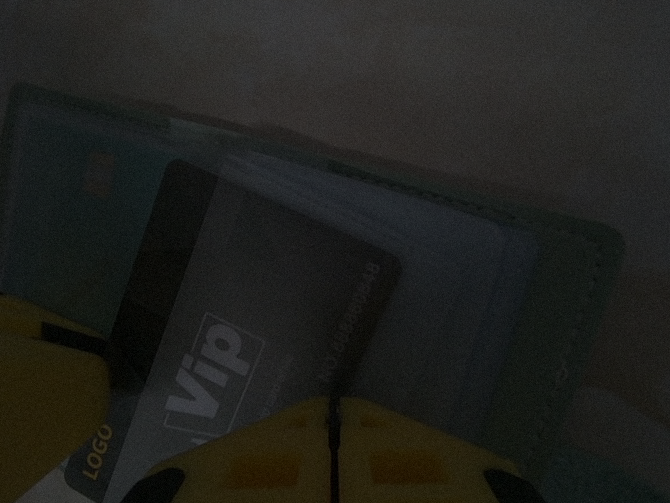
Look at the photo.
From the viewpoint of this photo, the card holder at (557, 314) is 8.3 cm away.
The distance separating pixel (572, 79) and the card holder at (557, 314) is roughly 4.4 cm.
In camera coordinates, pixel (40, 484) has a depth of 13.7 cm.
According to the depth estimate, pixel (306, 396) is 9.3 cm from the camera.
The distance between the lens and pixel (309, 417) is 8.1 cm.
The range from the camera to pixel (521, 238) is 8.3 cm.
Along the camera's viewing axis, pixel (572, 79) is 8.2 cm out.
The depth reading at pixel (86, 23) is 12.2 cm.
